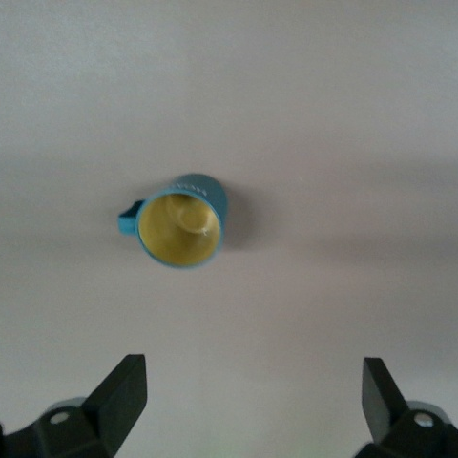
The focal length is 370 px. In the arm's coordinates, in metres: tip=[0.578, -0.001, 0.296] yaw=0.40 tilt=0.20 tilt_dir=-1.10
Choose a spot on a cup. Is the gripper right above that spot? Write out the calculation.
Cup: pixel (179, 232)
Going straight down, the gripper lands at: (266, 202)
Gap right in the image ≈ -0.105 m
Gap up in the image ≈ -0.033 m
Image right, in the arm's axes = (cos(yaw), sin(yaw)) = (cos(0.40), sin(0.40)) = (0.921, 0.389)
Image up, in the arm's axes = (-sin(yaw), cos(yaw)) = (-0.389, 0.921)
Move = gap right × image right + gap up × image up = -0.105 × (0.921, 0.389) + (-0.033) × (-0.389, 0.921) = (-0.084, -0.071) m
Target = tip + move = (0.578, -0.001) + (-0.084, -0.071) = (0.494, -0.072) m
Distance to move = √((-0.084)² + (-0.071)²) = 0.110 m
Lined up (within 0.02 m)? 0.110 ≥ 0.02, so no
